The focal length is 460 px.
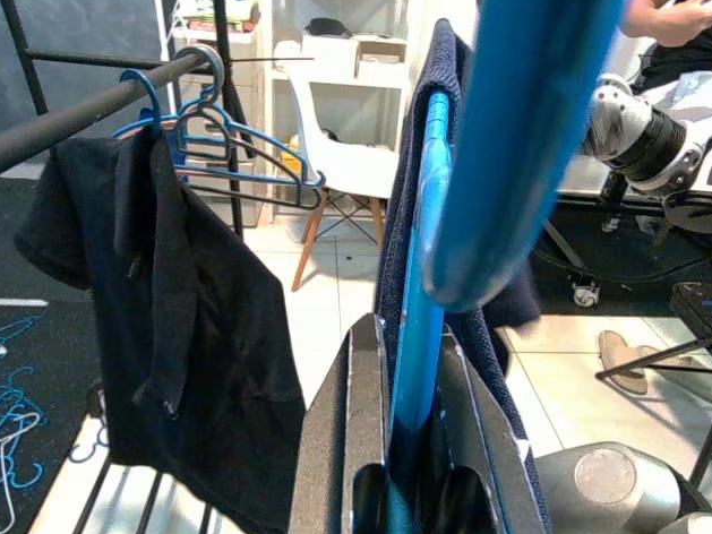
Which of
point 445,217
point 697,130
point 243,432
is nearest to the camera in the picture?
point 445,217

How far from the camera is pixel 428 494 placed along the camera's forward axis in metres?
0.070

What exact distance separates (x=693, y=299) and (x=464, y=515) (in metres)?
1.215

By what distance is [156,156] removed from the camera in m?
0.428

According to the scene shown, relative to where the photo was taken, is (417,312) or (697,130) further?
(697,130)

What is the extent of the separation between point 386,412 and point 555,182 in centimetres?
4.1

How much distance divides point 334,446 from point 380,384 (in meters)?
0.013

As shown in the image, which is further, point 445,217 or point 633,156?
point 633,156

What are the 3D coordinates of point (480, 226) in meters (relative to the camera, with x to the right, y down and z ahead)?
(0.016, -0.005, 0.058)

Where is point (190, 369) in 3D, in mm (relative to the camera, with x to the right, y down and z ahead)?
(-183, 113, 511)

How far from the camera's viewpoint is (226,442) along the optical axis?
0.559m

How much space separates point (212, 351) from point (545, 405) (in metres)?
1.023

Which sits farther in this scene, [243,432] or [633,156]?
[243,432]

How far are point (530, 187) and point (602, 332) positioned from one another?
165.3 cm

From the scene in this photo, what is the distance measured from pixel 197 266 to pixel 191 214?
5.3cm

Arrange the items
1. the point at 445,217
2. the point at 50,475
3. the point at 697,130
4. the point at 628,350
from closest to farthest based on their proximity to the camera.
the point at 445,217 → the point at 697,130 → the point at 50,475 → the point at 628,350

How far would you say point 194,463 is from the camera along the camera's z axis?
568 millimetres

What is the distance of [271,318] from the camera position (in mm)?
489

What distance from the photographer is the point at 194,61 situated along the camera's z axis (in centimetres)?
53.9

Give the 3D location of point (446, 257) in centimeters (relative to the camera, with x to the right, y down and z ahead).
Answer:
(1.2, -0.1, 6.3)

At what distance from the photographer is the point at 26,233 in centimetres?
48.7

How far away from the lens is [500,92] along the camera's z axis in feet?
0.154

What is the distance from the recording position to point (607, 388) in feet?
4.282
